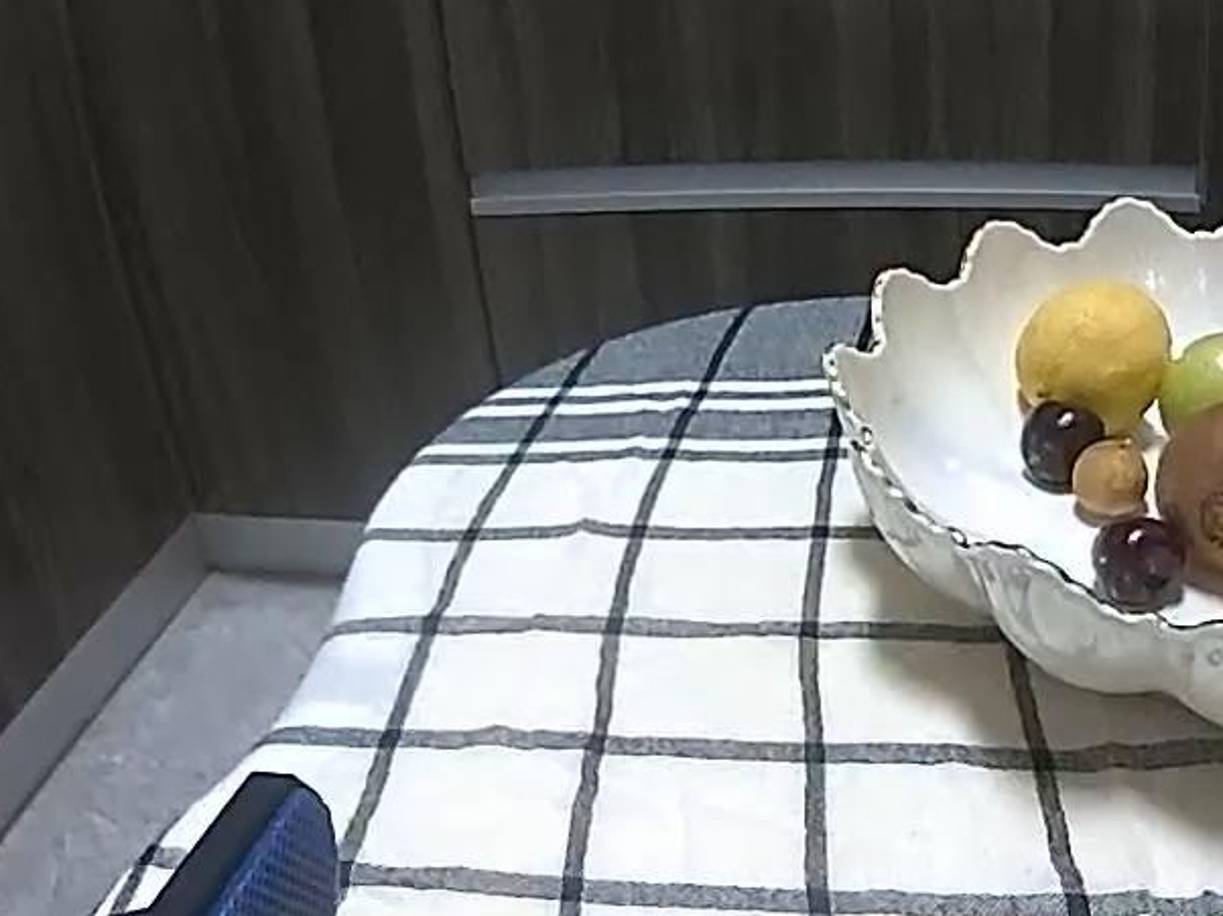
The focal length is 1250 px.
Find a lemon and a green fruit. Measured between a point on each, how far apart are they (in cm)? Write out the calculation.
Lemon: pixel (1091, 344), depth ≈ 42.7 cm
Green fruit: pixel (1215, 362), depth ≈ 41.3 cm
Difference across the image ≈ 4.2 cm
Depth difference = 42.7 - 41.3 = 1.4 cm
Total distance = √(difference across the image² + depth difference²) = √(4.2² + 1.4²) = 4.4 cm
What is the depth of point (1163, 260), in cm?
49.0
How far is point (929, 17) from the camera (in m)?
0.879
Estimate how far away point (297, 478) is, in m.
1.167
